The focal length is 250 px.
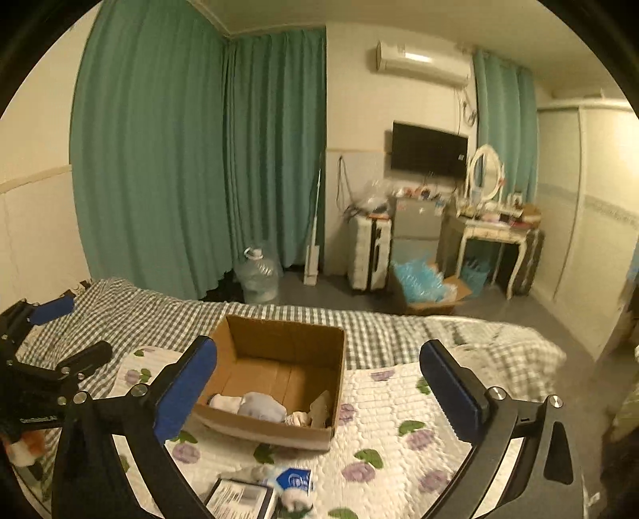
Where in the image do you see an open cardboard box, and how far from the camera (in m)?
(280, 343), 0.414 m

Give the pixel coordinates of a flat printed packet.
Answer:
(240, 499)

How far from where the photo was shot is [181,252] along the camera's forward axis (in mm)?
1451

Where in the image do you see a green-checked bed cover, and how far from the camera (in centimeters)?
(160, 315), 53.6 centimeters

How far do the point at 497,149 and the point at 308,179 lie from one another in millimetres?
1830

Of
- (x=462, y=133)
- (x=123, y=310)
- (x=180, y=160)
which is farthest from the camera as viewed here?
(x=462, y=133)

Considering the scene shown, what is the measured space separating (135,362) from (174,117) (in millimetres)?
1447

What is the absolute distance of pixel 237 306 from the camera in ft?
1.961

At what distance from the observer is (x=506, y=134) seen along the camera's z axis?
61.45 inches

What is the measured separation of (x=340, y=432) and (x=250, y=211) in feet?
6.907

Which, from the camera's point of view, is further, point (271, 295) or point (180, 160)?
point (271, 295)

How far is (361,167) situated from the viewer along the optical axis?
190.4 centimetres

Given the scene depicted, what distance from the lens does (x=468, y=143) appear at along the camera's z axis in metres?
1.670

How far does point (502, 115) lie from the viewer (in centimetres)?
148.7

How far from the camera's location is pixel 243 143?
1.918 m

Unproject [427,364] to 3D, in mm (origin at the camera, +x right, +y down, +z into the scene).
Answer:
(47, 42, 93)

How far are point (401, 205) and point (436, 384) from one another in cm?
171.1

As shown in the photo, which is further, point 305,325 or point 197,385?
point 305,325

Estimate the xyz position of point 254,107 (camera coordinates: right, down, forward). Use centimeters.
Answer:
(-57.2, -140.9, 178.8)

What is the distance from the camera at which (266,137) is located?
1.898m
